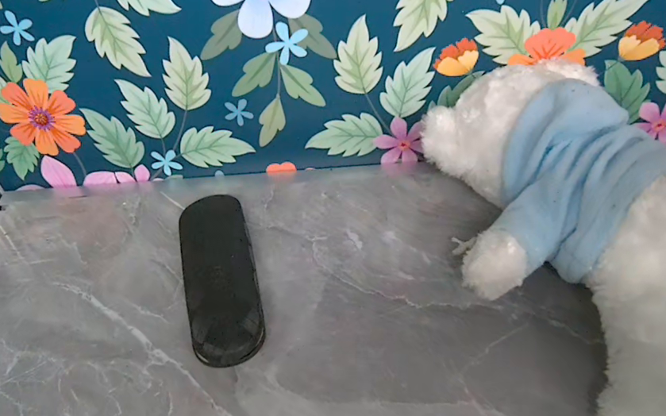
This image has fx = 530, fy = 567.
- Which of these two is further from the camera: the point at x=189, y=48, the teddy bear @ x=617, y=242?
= point at x=189, y=48
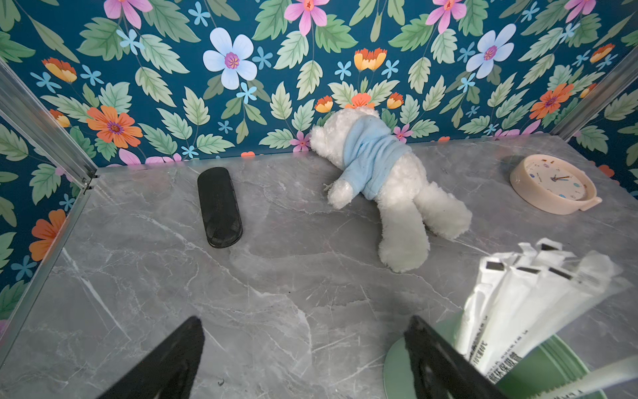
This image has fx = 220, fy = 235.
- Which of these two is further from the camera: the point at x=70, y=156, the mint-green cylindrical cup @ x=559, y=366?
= point at x=70, y=156
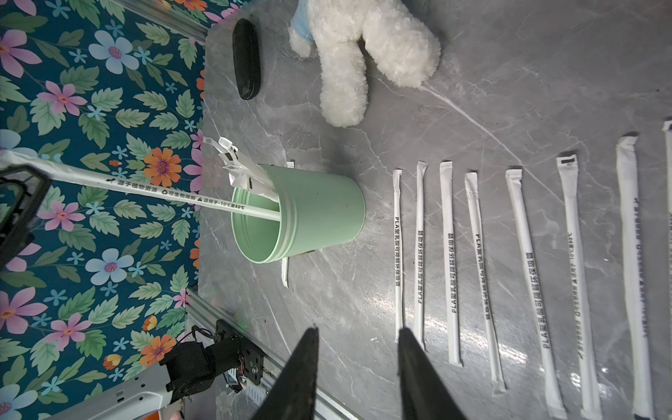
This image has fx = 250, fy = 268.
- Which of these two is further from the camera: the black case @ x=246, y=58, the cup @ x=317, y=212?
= black case
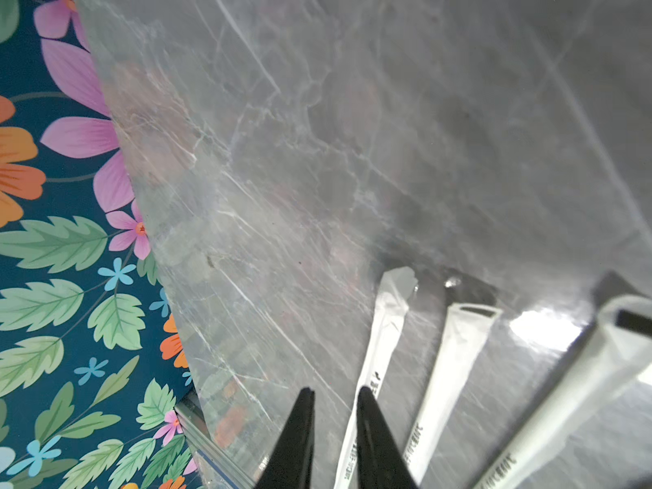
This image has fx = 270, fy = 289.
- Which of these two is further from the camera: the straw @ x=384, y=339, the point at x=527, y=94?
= straw @ x=384, y=339
